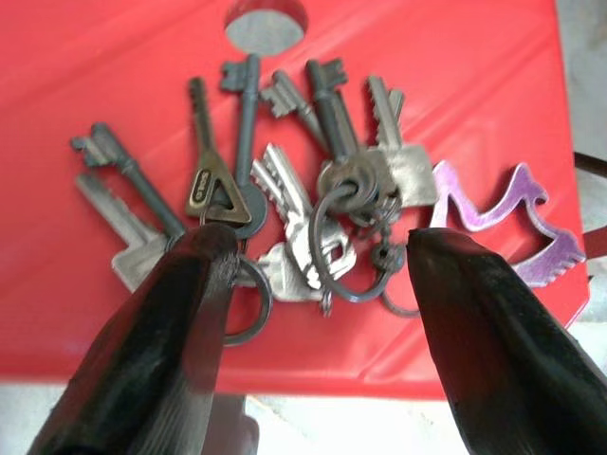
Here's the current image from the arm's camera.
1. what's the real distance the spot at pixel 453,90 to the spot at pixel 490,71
2.0 centimetres
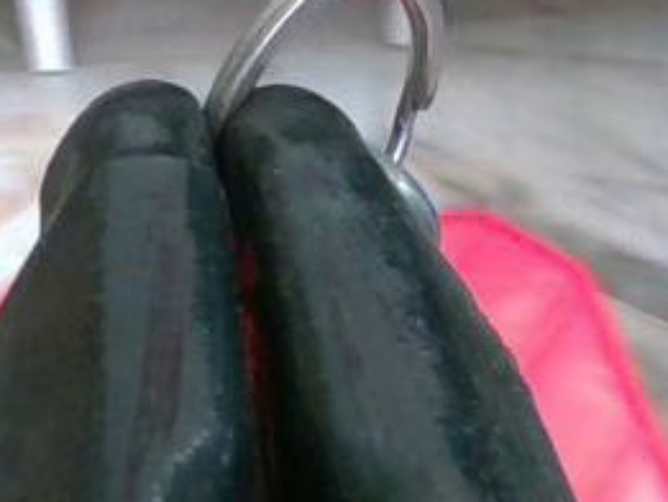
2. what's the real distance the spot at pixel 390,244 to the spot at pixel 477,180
100.2 centimetres
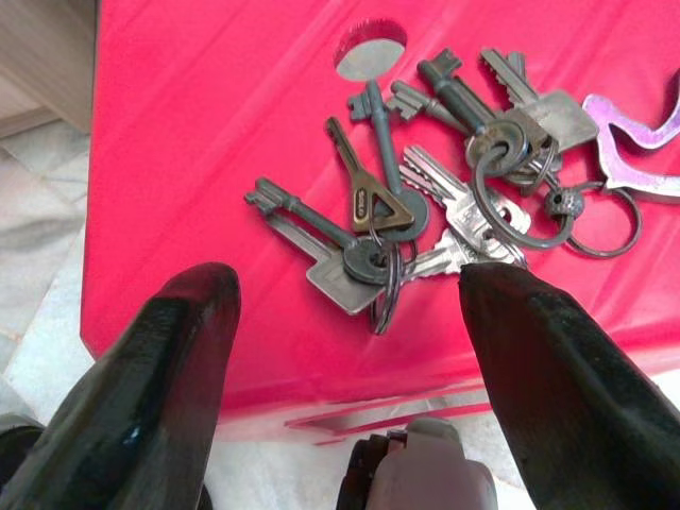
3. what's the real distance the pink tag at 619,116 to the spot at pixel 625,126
0.4 centimetres
